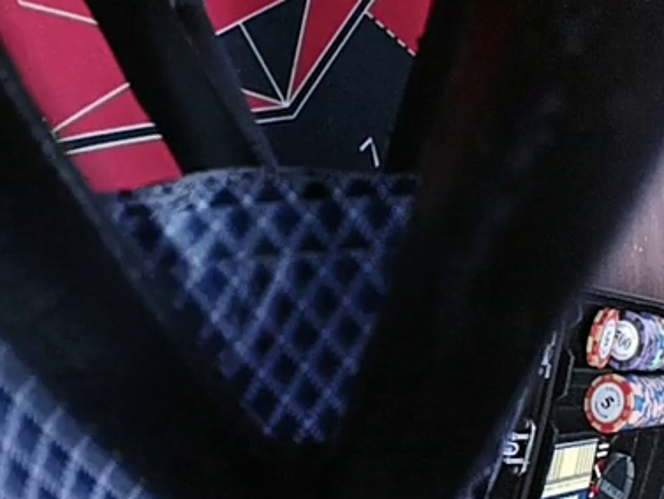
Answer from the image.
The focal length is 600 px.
Please report the distance between the lens and point x=300, y=147. (Unit: cm) Answer in a sentence. Answer: I'd say 26.2 cm.
Determine whether point x=254, y=60 is located at a distance greater than 10 cm from the camera. (yes/no) Answer: yes
Estimate the camera's range to point x=74, y=41. (Unit: cm) Answer in a sentence. Answer: The camera is 20.8 cm from point x=74, y=41.
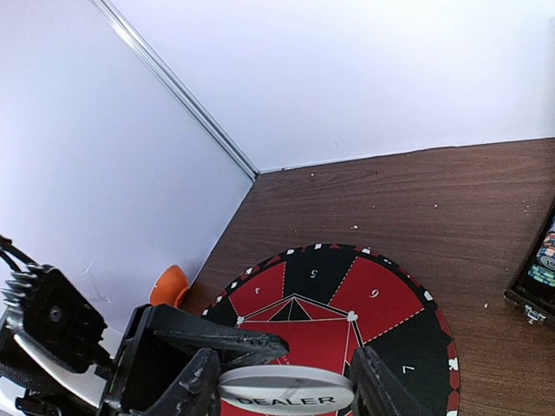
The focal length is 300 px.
Please report the distance between the lens and point x=501, y=127. (Unit: cm) Answer in a sentence. Answer: I'd say 38.7 cm.
Determine whether point x=459, y=241 is located at a distance greater than 60 cm from the camera. (yes/no) Answer: no
Estimate the camera's range to point x=243, y=309. (Unit: cm) Answer in a sentence. Answer: The camera is 49.7 cm from point x=243, y=309.
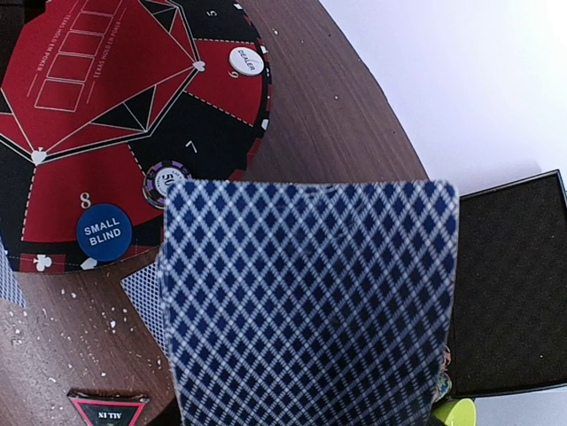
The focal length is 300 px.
Please report the distance between the lens and point x=547, y=183. (Unit: cm) Answer in a sentence. Answer: I'd say 30.3 cm.
Determine whether point x=58, y=306 is located at a distance greater than 30 cm from the camera. (yes/no) Answer: no
Estimate the camera's range to point x=84, y=270. (Unit: cm) Answer in a sentence. Answer: The camera is 20.3 cm from point x=84, y=270.
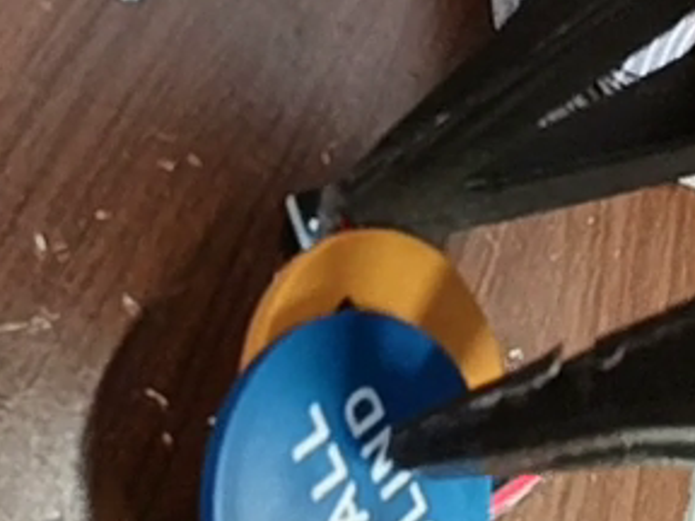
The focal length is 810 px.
Please report the distance between the lens and point x=191, y=488. (Unit: cm) Answer in a sentence. Answer: I'd say 10.5 cm.
Determine whether point x=182, y=59 is located at a distance greater than 7 cm from the camera. (yes/no) Answer: yes
Estimate the camera's range to point x=6, y=290. (Unit: cm) Answer in a sentence. Answer: The camera is 9.2 cm from point x=6, y=290.
